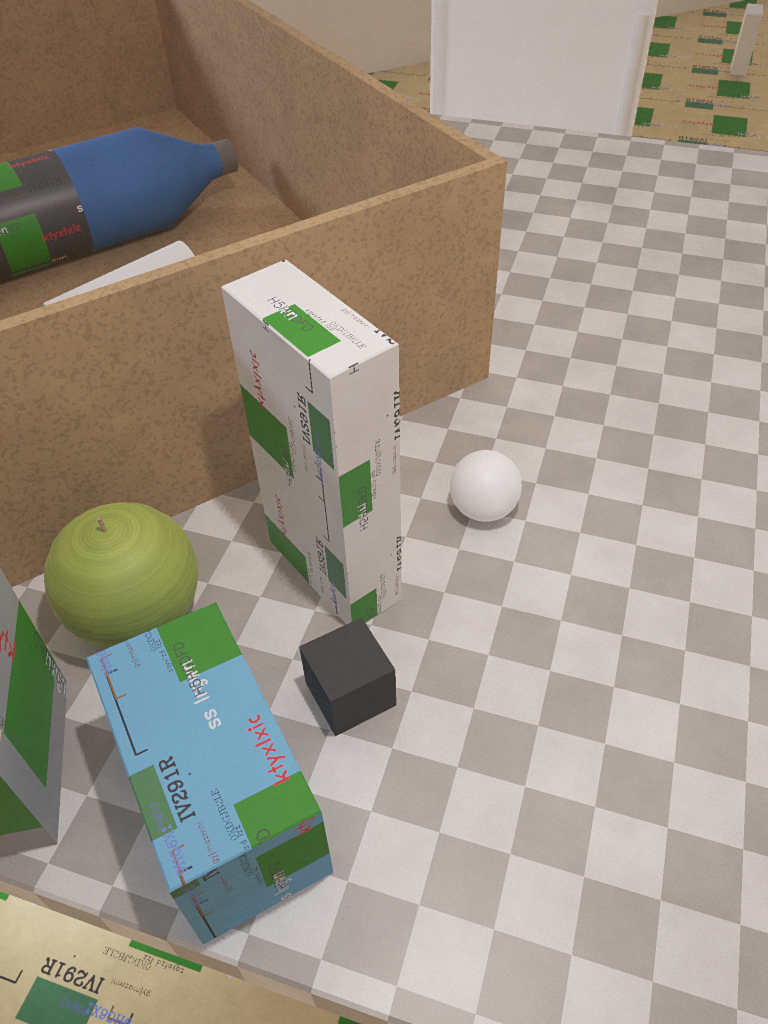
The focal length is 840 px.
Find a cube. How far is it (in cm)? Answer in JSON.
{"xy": [349, 676], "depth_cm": 43.1}
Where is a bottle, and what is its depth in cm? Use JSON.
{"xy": [100, 194], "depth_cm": 71.7}
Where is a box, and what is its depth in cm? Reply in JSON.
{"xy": [322, 434], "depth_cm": 38.7}
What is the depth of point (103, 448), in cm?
49.2
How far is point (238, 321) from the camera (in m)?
0.403
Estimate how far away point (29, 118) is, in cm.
90.3
